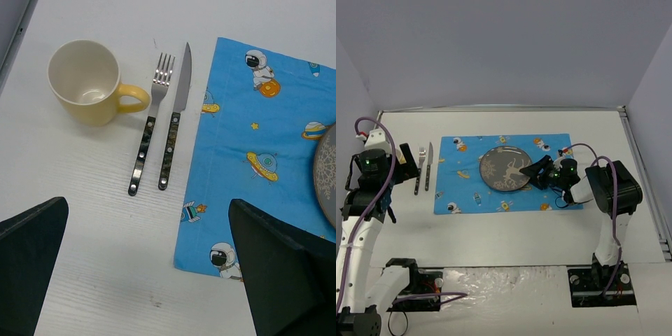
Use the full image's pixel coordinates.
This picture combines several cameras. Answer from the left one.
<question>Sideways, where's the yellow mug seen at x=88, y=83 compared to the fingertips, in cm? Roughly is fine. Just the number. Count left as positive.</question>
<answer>9</answer>
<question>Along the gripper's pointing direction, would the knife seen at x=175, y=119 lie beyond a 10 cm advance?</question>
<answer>yep</answer>
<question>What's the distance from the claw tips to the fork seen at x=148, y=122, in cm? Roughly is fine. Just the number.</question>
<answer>26</answer>
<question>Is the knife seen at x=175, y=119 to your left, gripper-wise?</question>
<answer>nope</answer>
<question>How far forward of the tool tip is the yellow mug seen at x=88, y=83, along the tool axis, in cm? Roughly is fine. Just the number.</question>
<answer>25</answer>
